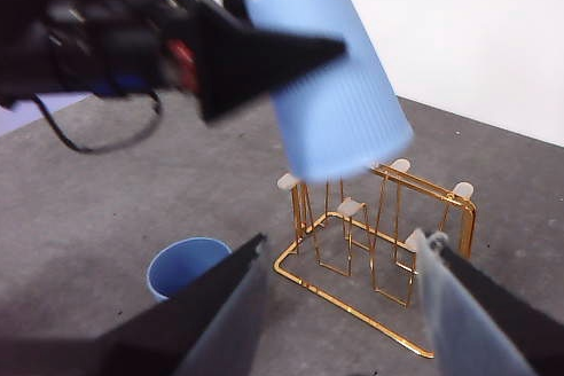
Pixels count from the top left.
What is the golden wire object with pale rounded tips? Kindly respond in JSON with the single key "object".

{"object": "cup rack"}

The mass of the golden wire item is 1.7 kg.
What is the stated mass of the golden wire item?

1.7 kg

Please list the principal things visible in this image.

Two blue cups, a cup rack, robot grippers

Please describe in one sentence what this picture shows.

A black robotic gripper holds a light blue cup above a gold-coloured wire cup rack, while another blue cup rests on the grey surface nearby.

how far is the blue cup at pixel (330, 86) away from the gripper tips
(Unit: millimeters) Digits only.

186

